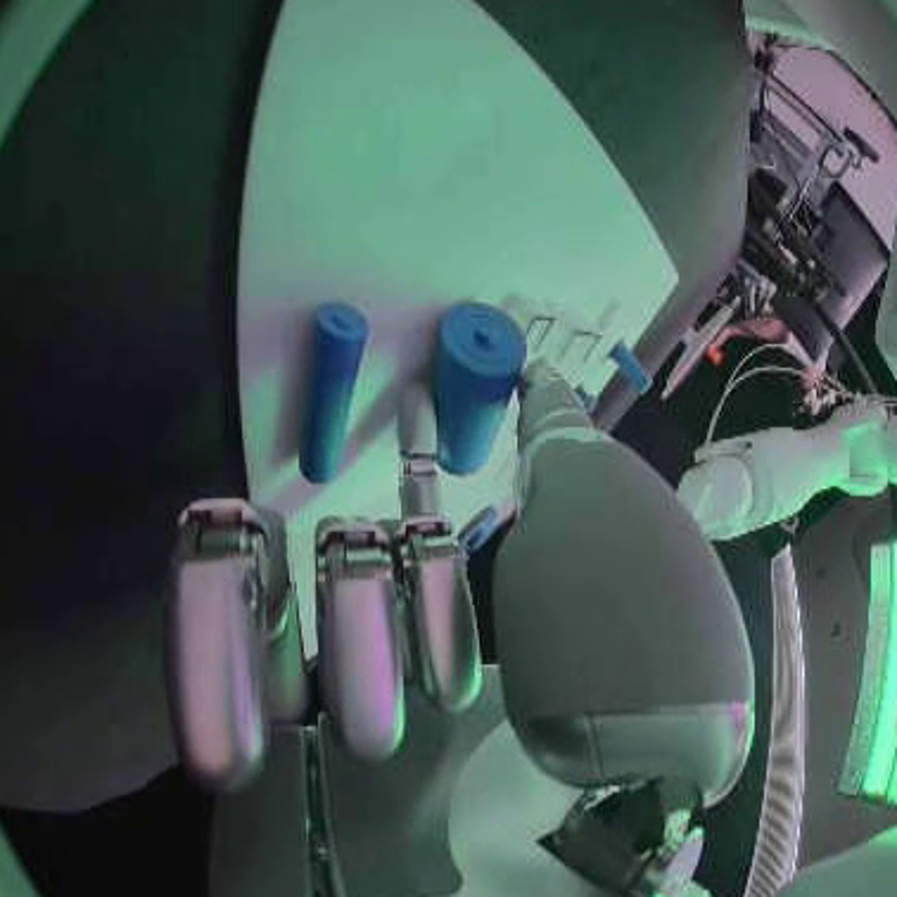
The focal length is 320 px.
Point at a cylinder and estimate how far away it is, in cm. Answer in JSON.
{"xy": [340, 333], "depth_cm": 7.4}
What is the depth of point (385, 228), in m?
0.076
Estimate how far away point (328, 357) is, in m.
0.075
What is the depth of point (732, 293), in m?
1.143
